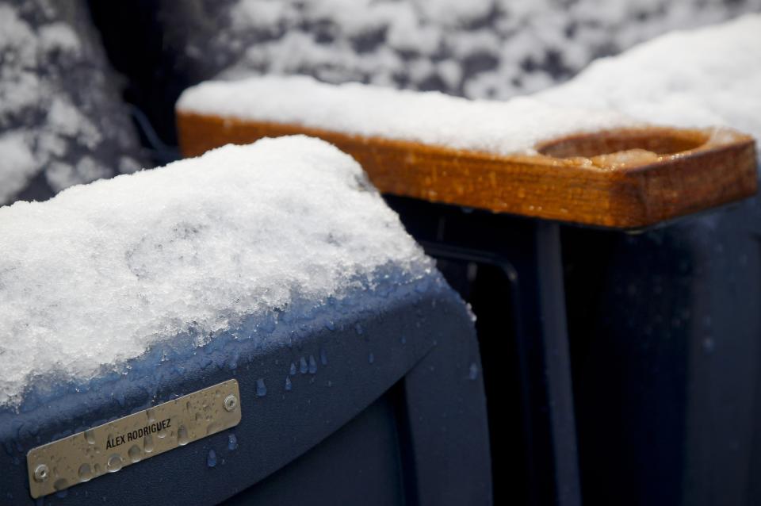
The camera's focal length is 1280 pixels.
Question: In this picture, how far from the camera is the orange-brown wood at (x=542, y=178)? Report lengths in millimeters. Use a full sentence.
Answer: Looking through the camera, the orange-brown wood at (x=542, y=178) is about 603 mm away.

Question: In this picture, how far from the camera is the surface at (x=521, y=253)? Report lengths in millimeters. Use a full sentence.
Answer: Looking through the camera, the surface at (x=521, y=253) is about 683 mm away.

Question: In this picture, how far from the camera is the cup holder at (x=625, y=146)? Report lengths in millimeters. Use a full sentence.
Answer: Looking through the camera, the cup holder at (x=625, y=146) is about 642 mm away.

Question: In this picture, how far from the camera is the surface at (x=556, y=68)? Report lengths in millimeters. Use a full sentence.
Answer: Looking through the camera, the surface at (x=556, y=68) is about 897 mm away.

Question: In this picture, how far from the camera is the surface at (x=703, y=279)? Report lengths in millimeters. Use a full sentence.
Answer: Looking through the camera, the surface at (x=703, y=279) is about 727 mm away.

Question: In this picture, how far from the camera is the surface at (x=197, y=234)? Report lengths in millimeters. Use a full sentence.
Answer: Looking through the camera, the surface at (x=197, y=234) is about 538 mm away.

